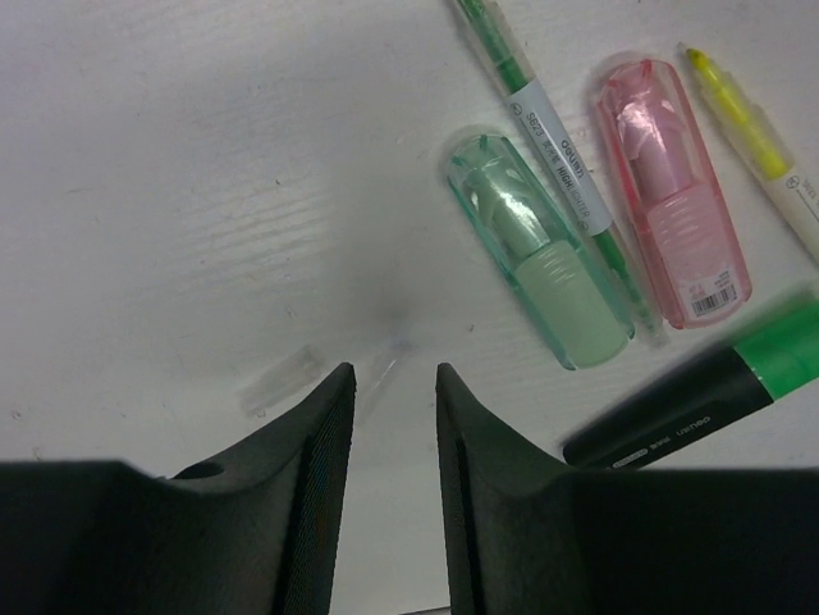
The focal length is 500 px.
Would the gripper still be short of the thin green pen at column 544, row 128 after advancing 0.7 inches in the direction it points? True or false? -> true
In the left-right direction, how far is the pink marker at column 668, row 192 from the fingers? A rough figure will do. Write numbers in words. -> three inches to the right
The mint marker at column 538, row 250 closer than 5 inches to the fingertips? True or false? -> true
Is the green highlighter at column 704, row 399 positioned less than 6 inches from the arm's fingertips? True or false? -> true
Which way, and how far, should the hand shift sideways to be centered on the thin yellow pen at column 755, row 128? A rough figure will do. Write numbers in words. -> four inches to the right
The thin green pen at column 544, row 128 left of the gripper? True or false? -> false
